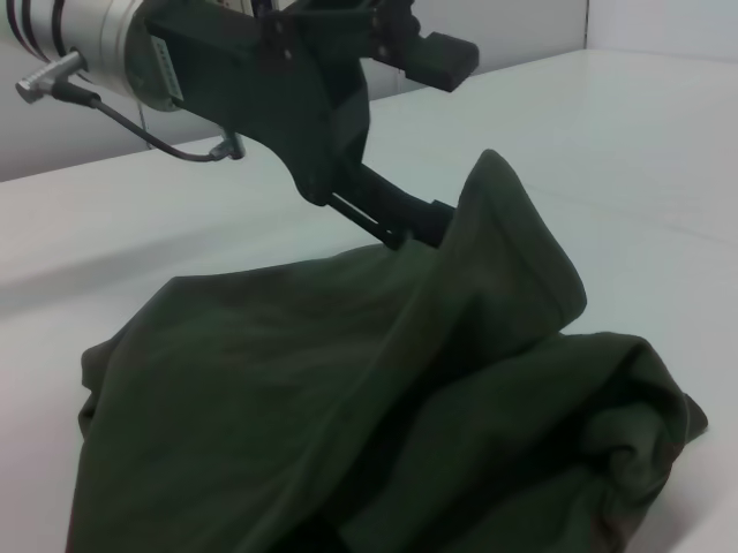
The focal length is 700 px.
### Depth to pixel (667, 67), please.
106.5cm.

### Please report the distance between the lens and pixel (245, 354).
33.6cm.

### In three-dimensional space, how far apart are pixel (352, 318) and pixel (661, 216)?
30.4cm.

